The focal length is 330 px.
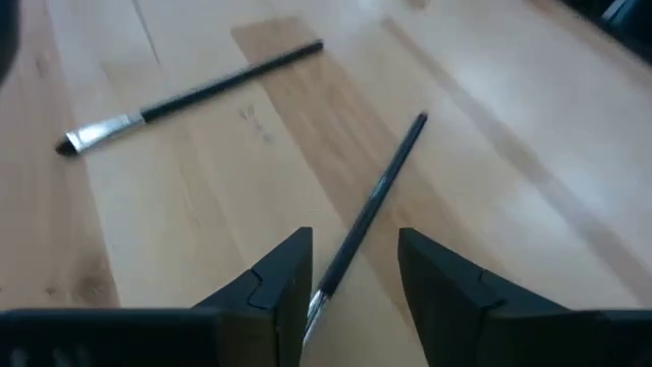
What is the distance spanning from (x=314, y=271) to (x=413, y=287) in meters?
0.046

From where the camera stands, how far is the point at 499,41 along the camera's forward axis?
0.212 m

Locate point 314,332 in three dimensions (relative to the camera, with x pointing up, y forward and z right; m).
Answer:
(-0.052, 0.117, -0.005)

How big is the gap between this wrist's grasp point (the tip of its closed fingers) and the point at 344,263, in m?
0.023

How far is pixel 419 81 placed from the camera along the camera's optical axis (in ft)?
0.611

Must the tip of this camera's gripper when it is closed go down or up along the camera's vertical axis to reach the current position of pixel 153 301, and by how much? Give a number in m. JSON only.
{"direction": "down", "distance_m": 0.022}

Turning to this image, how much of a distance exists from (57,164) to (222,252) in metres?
0.083

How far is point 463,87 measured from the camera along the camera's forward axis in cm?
18.7

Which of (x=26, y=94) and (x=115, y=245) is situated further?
(x=26, y=94)

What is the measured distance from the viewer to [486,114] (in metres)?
0.178

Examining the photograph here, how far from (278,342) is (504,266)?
11.1 cm

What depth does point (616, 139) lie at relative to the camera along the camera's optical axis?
0.586ft

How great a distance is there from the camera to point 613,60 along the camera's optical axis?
214 mm

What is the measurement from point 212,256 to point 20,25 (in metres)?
0.174

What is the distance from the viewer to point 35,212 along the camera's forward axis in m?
0.128

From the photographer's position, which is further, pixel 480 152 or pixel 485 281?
pixel 480 152

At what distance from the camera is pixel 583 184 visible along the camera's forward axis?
16.1 centimetres

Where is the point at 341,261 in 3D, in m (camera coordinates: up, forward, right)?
(-0.029, 0.130, 0.005)

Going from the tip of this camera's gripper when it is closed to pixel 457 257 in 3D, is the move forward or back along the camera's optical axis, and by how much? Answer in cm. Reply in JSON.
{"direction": "back", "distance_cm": 2.7}

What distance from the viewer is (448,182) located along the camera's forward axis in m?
0.154

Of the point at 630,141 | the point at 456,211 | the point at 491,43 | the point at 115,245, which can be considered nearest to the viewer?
the point at 115,245

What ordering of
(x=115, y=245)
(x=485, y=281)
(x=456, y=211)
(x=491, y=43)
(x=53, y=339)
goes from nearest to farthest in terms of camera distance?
(x=53, y=339) → (x=485, y=281) → (x=115, y=245) → (x=456, y=211) → (x=491, y=43)

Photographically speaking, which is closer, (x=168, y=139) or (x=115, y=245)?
(x=115, y=245)

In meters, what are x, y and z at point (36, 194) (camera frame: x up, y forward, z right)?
(-0.003, 0.132, -0.118)

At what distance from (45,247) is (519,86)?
24.3 cm

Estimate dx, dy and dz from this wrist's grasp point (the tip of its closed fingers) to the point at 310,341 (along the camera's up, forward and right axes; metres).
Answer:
(-0.035, 0.006, -0.016)

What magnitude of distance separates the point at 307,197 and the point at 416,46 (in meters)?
0.124
